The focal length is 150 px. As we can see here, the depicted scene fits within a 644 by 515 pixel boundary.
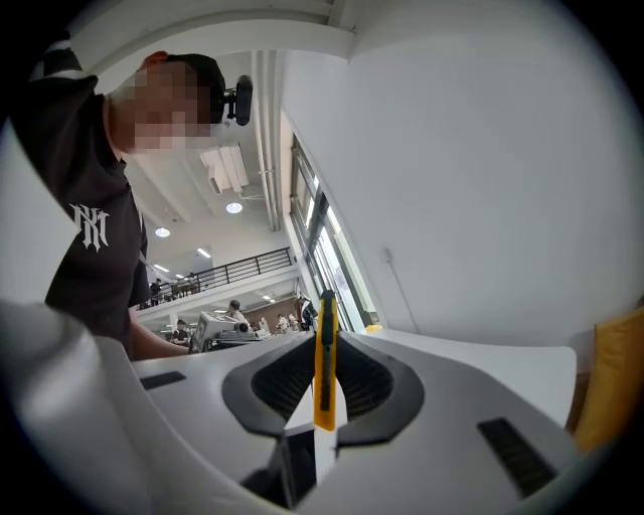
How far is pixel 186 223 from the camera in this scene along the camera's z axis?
507.8 centimetres

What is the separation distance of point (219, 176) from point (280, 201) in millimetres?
1948

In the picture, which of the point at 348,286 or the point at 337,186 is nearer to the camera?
the point at 337,186

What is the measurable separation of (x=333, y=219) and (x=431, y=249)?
1.870 meters

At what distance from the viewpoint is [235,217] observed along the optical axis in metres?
5.735

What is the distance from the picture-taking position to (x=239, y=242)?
218.50 inches

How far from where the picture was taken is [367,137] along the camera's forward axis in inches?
30.62

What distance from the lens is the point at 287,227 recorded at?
16.622 ft

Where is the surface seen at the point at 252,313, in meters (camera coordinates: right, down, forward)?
(-3.836, 2.935, 7.138)

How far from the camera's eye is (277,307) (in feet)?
24.515

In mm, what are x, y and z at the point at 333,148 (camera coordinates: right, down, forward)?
(65, -943, 1149)

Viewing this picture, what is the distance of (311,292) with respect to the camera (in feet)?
14.889

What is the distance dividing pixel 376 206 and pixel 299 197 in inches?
147.41

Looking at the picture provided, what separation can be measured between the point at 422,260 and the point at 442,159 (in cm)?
48.4

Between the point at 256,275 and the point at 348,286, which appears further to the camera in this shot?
the point at 256,275

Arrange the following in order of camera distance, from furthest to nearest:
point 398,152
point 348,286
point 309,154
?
point 348,286 > point 309,154 > point 398,152

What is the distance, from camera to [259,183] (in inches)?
180.03
